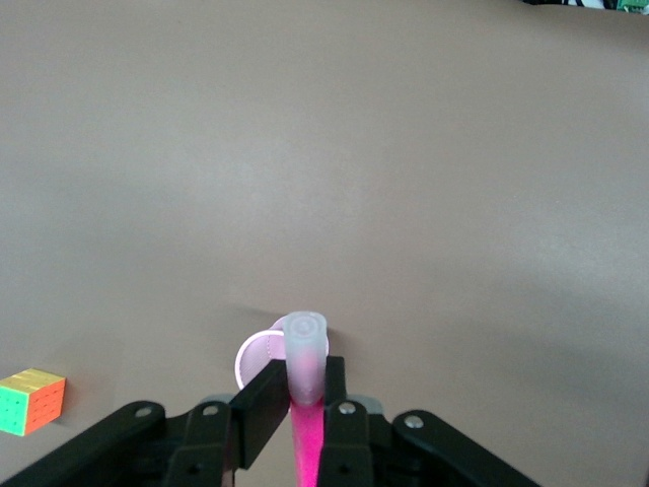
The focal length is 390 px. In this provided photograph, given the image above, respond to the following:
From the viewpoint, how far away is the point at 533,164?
1.488 feet

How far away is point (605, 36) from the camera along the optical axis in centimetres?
43.6

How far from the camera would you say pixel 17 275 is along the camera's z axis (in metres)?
0.58

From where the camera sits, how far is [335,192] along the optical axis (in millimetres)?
494

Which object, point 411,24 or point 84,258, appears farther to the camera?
point 84,258

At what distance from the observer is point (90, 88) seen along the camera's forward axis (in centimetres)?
54.4

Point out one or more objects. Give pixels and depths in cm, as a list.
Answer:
- colour cube (31, 401): 52.4 cm

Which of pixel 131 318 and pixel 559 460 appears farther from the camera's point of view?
pixel 131 318

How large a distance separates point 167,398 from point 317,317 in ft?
1.64

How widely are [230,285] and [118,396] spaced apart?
0.24m

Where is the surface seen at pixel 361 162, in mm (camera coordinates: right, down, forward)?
(42, -105, 487)

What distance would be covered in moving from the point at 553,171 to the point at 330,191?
26.2 centimetres

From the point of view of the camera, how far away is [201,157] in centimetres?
52.2

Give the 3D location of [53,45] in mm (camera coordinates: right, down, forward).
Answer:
(-388, -286, 551)

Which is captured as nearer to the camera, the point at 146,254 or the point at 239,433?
the point at 239,433

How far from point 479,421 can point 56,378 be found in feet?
1.92

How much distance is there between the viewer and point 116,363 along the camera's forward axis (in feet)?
1.83

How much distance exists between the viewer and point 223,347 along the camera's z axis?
528mm
